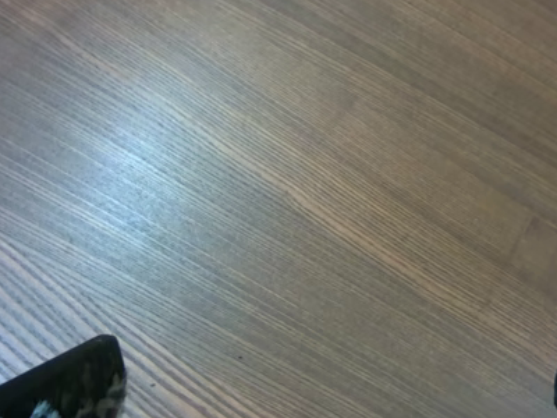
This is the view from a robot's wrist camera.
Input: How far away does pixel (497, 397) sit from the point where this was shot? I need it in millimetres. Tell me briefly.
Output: Maybe 294 mm.
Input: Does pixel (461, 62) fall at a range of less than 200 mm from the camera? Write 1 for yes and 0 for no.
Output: 0
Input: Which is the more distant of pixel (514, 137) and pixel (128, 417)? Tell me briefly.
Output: Looks like pixel (514, 137).
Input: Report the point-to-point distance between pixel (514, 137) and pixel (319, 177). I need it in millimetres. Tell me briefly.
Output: Just about 165 mm.
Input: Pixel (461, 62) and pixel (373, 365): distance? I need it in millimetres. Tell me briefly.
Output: Around 251 mm.
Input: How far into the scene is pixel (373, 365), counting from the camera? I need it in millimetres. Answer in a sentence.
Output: Its depth is about 298 mm.
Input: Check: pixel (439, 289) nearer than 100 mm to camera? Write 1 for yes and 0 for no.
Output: 0
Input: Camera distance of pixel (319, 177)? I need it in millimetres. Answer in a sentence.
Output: Its depth is about 329 mm.
